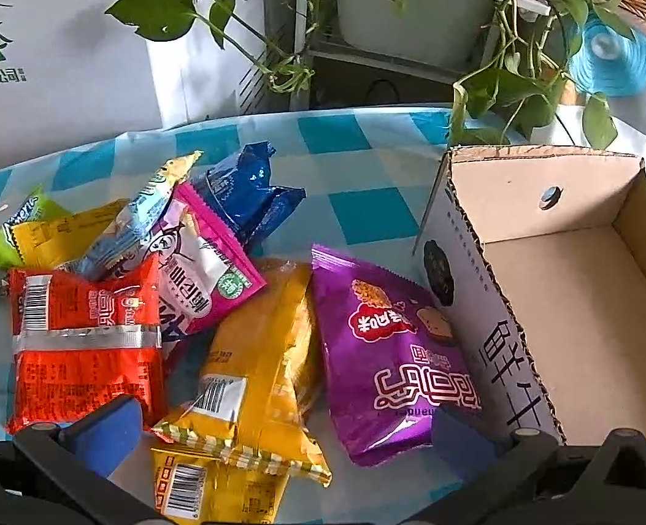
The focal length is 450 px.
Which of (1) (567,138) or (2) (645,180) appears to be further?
(1) (567,138)

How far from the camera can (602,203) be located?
29.7 centimetres

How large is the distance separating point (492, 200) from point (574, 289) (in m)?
0.089

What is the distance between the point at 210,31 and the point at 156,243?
0.937 feet

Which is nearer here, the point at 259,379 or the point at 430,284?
the point at 259,379

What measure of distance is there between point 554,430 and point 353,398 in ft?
0.285

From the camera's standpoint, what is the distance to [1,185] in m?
0.333

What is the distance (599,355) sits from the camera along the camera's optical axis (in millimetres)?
249

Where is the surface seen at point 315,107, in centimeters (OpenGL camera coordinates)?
(-0.9, 24.2, -68.7)

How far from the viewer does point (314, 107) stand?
68.2 cm

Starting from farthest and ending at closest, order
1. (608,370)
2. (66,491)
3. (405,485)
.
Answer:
(608,370) > (405,485) > (66,491)

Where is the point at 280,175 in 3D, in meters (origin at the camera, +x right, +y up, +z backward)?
(-0.033, 0.068, -0.350)

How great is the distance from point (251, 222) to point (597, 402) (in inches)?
9.03

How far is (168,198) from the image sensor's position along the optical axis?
22.8 centimetres

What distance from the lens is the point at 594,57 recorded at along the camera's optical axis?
13.76 inches

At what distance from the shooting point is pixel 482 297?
0.690 ft

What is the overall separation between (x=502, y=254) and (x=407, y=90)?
21.64 inches

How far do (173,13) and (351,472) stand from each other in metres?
0.285

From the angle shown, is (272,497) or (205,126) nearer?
(272,497)

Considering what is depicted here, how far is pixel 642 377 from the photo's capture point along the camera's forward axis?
0.787 feet

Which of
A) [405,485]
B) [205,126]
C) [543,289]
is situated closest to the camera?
[405,485]

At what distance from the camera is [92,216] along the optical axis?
0.259 meters

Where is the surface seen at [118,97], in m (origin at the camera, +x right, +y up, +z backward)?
(-0.179, 0.149, -0.358)
